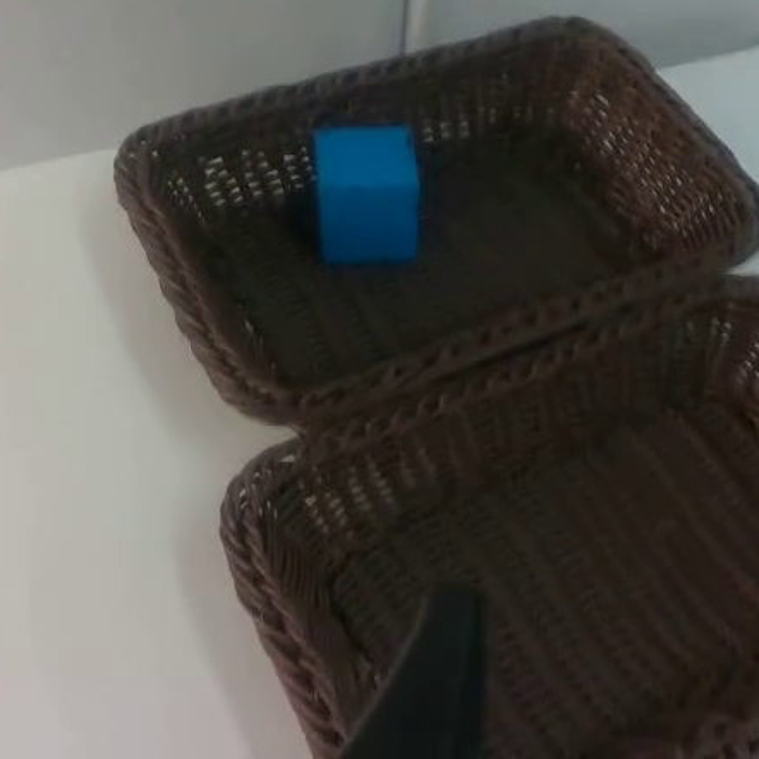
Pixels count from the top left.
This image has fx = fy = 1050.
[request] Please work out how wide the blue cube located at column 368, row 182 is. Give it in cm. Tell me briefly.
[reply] The physical width of the blue cube located at column 368, row 182 comes out to 4.9cm.
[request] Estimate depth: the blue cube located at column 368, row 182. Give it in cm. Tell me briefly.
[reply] The distance between the lens and the blue cube located at column 368, row 182 is 51.4cm.
